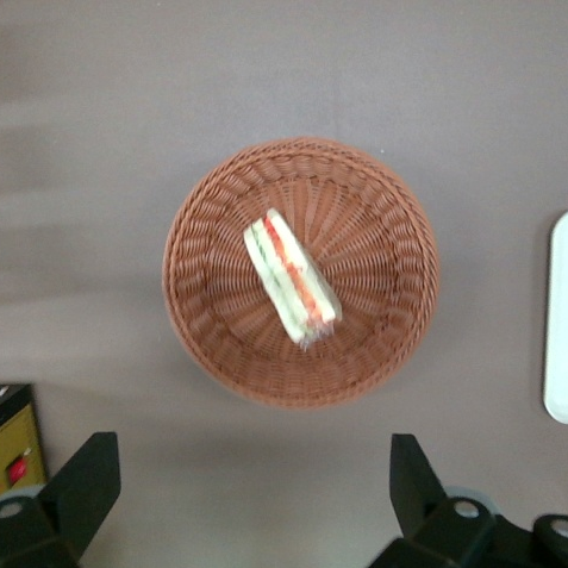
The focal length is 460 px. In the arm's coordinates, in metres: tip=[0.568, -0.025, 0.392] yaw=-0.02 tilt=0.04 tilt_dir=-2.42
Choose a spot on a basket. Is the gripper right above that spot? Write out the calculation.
Basket: pixel (397, 226)
Spot straight below the gripper: (287, 289)
Gap right in the image ≈ 0.118 m
Gap up in the image ≈ 0.054 m
Image right, in the arm's axes = (cos(yaw), sin(yaw)) = (cos(-0.02), sin(-0.02)) = (1.000, -0.020)
Image up, in the arm's axes = (-sin(yaw), cos(yaw)) = (0.020, 1.000)
Move = gap right × image right + gap up × image up = 0.118 × (1.000, -0.020) + 0.054 × (0.020, 1.000) = (0.119, 0.052) m
Goal = tip + move = (0.568, -0.025) + (0.119, 0.052) = (0.687, 0.027) m
Distance to move = √(0.119² + 0.052²) = 0.130 m
Lined up (within 0.02 m)? 0.130 ≥ 0.02, so no
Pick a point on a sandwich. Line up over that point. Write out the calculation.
Sandwich: pixel (289, 278)
Spot straight below the gripper: (287, 289)
Gap right in the image ≈ 0.003 m
Gap up in the image ≈ 0.009 m
Image right, in the arm's axes = (cos(yaw), sin(yaw)) = (cos(-0.02), sin(-0.02)) = (1.000, -0.020)
Image up, in the arm's axes = (-sin(yaw), cos(yaw)) = (0.020, 1.000)
Move = gap right × image right + gap up × image up = 0.003 × (1.000, -0.020) + 0.009 × (0.020, 1.000) = (0.003, 0.009) m
Goal = tip + move = (0.568, -0.025) + (0.003, 0.009) = (0.571, -0.016) m
Distance to move = √(0.003² + 0.009²) = 0.009 m
Lined up before the move (within 0.02 m)? 0.009 < 0.02, so yes
